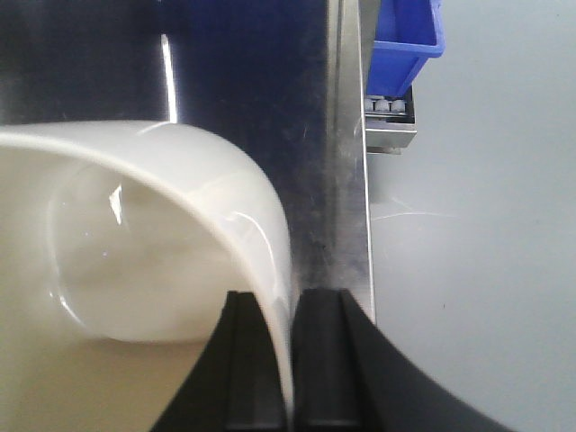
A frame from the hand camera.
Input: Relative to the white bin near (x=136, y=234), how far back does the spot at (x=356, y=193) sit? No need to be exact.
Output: 14 cm
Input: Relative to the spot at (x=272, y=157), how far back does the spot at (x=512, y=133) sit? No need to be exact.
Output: 87 cm
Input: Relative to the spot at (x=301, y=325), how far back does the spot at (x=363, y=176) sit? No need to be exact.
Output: 23 cm
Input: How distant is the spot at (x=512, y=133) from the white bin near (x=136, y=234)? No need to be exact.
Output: 122 cm
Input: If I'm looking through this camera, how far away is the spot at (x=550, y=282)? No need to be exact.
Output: 104 cm
